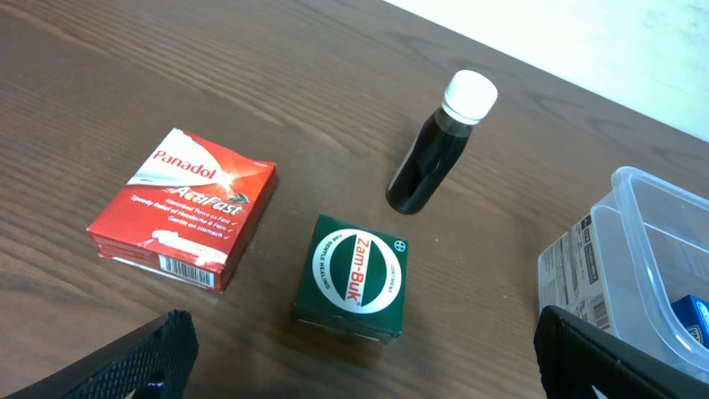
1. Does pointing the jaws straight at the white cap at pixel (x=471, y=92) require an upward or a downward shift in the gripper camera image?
up
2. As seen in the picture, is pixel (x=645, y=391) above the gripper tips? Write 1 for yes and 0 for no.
0
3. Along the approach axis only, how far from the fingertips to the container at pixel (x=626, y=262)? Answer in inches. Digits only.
4.0
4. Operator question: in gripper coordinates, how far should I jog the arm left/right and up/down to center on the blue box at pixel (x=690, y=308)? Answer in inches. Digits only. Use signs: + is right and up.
[10.0, -4.8]
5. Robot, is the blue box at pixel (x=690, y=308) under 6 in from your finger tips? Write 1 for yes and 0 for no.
0
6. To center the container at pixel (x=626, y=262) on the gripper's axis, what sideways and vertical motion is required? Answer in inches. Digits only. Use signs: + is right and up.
[6.3, -2.1]
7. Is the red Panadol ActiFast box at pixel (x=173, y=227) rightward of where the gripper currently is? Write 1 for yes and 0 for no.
0
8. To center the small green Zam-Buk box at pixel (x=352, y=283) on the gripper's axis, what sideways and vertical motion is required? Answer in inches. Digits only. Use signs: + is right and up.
[-0.1, -2.5]
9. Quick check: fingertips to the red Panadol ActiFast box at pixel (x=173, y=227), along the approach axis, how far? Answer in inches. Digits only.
3.8
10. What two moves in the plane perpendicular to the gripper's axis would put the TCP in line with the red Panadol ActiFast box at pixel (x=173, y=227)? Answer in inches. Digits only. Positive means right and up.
[-3.9, -1.0]
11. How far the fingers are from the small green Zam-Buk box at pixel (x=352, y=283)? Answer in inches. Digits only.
4.6
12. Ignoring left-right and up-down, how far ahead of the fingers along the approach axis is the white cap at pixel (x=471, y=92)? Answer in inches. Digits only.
6.1
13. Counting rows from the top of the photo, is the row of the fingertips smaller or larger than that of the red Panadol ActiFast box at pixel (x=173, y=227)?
larger
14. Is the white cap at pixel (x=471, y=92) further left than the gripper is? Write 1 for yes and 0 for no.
0
